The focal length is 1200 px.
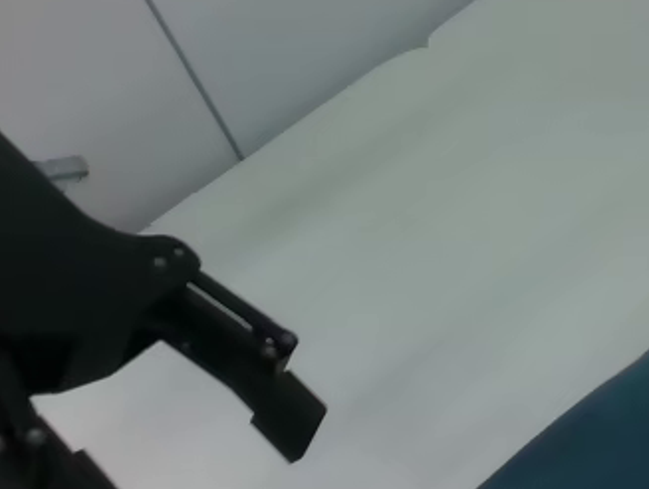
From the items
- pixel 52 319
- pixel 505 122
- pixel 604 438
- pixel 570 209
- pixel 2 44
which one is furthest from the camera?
pixel 2 44

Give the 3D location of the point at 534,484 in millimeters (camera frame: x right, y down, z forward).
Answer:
(78, 89, 452)

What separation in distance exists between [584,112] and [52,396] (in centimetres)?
35.0

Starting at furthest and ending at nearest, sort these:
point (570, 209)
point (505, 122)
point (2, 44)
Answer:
point (2, 44) > point (505, 122) > point (570, 209)

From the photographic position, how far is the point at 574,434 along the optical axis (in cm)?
46.3

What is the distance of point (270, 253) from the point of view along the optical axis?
0.730 metres

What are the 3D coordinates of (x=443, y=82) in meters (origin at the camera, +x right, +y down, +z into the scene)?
(0.081, -0.111, 0.814)

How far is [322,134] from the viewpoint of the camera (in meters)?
0.845

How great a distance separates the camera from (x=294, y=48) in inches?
35.16

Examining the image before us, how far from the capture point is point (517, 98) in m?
0.736

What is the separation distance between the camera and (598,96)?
0.685 meters

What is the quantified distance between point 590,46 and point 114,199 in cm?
35.6

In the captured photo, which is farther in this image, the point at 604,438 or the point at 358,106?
the point at 358,106

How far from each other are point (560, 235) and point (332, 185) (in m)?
0.217

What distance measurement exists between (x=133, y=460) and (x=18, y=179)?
270 millimetres

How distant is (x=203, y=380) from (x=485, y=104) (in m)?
0.253

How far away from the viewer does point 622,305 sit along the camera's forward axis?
0.513 meters

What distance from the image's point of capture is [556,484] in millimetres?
446

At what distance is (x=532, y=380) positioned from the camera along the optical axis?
50.2 centimetres

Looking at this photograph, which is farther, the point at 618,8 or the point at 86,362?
the point at 618,8

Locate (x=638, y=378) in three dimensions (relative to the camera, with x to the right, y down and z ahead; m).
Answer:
(0.122, 0.052, 0.470)

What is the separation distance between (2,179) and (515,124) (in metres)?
0.399
